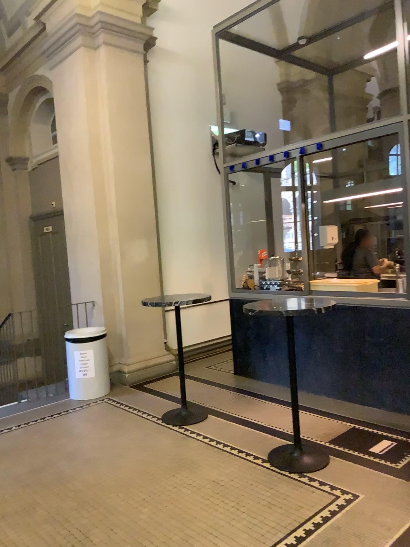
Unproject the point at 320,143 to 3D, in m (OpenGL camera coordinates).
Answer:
(1.11, 1.19, -4.35)

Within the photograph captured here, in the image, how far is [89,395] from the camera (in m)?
4.76

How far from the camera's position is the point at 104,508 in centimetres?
277

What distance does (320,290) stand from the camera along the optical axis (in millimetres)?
4523

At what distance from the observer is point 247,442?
139 inches

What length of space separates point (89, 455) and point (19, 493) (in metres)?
0.60

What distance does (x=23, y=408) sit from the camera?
460cm

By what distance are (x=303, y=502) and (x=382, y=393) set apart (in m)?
1.71

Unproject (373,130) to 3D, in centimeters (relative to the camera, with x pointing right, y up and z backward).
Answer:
(148, 120, -397)

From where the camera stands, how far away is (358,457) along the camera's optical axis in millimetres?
3186

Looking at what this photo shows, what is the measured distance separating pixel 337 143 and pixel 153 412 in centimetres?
304

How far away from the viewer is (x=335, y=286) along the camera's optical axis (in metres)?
4.49

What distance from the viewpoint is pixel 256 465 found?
3.15 meters

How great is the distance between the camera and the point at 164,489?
9.66 feet

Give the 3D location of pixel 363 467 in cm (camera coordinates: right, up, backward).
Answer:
(106, -134, -304)

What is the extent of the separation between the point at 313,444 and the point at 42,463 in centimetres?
204

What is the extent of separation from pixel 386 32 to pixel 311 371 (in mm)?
3346

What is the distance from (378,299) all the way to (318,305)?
619 mm
